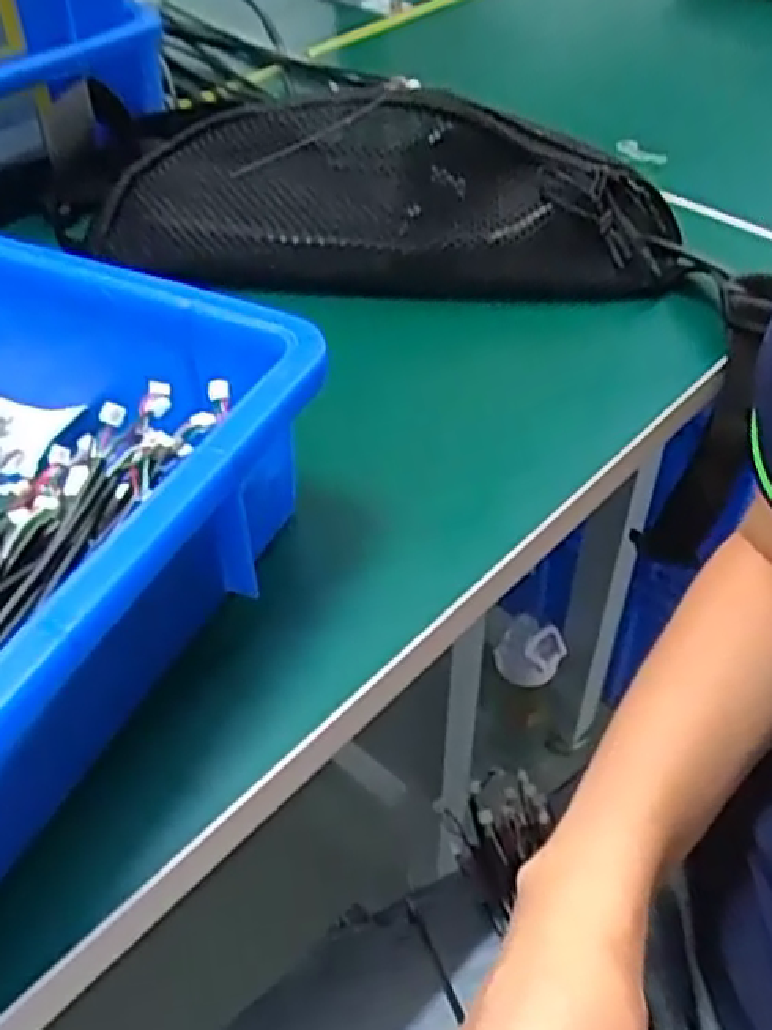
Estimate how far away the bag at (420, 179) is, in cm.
47.6
